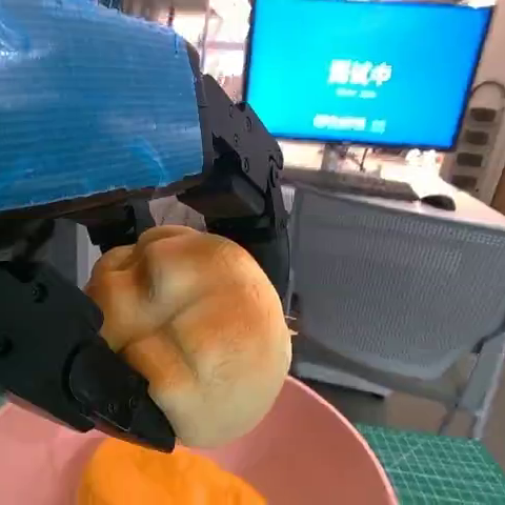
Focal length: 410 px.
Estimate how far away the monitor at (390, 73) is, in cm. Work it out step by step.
Real span ≈ 54.2 cm
Edges: (246, 64), (472, 79)
Span in the image = √((472 − 246)² + (79 − 64)²) = 226 px
Depth = focal length × real span ÷ span in the image = 410 × 54.2 ÷ 226 = 98.3 cm
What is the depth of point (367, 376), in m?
0.919
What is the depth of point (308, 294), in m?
0.880
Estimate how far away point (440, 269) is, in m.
0.764
